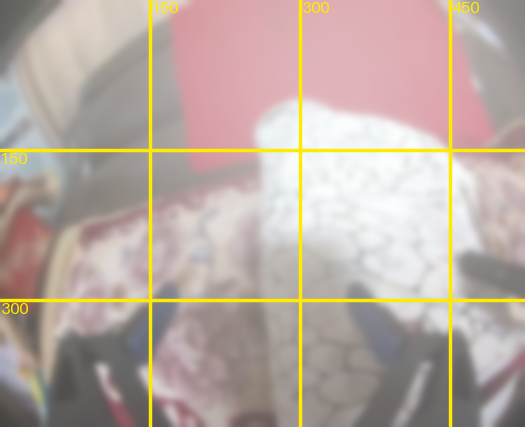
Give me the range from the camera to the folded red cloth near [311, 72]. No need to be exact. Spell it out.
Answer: three hundred twenty-four millimetres
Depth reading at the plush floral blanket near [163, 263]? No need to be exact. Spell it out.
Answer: two hundred eighty millimetres
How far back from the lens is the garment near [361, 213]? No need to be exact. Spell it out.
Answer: one hundred forty-one millimetres
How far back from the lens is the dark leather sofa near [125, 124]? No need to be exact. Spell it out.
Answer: four hundred twenty-three millimetres
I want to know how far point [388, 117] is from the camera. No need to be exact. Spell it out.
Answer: three hundred twenty-eight millimetres
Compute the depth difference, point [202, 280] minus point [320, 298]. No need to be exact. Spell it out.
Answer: one hundred nineteen millimetres
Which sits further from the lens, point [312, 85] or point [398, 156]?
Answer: point [312, 85]
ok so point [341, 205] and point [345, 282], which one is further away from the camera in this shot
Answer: point [341, 205]
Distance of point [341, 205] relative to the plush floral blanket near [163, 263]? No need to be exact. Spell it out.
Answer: two hundred sixty millimetres
